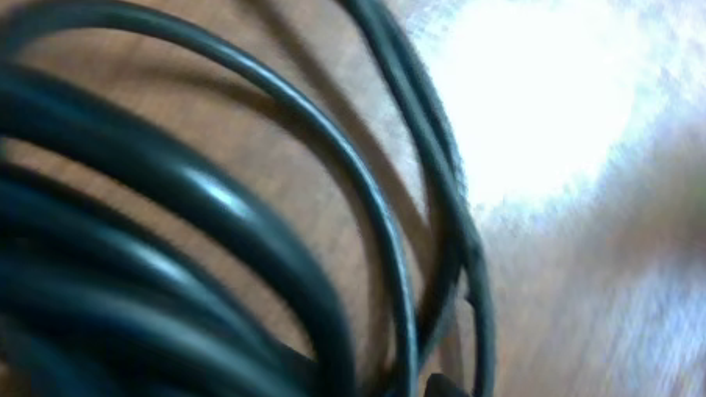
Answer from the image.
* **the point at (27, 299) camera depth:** 5.7 centimetres
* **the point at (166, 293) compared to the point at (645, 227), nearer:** The point at (166, 293)
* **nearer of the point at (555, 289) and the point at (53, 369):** The point at (53, 369)
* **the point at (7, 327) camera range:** 5.9 centimetres
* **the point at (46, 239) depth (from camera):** 6.0 centimetres
